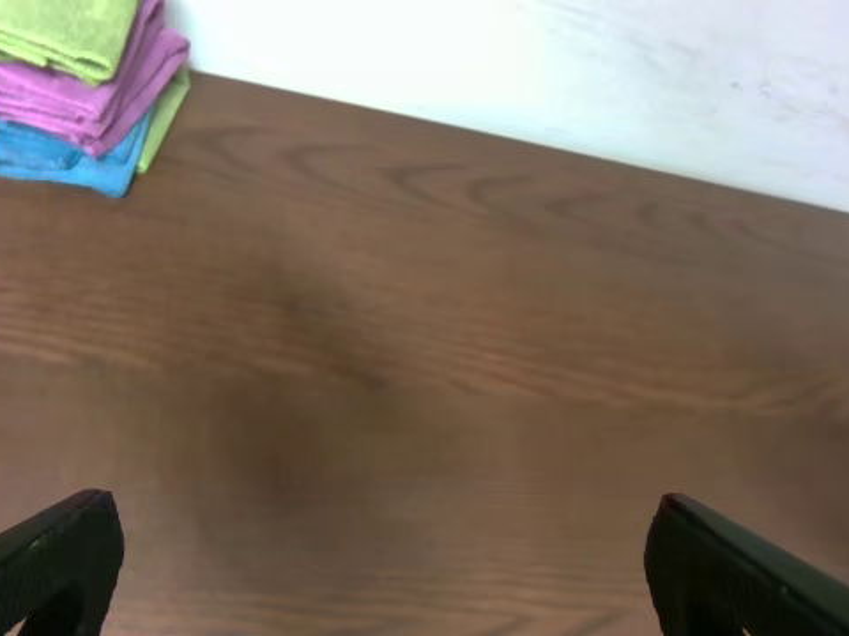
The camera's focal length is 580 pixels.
1. How far must the fingertips go to be at the green cloth near (59,34)?
~43.9 centimeters
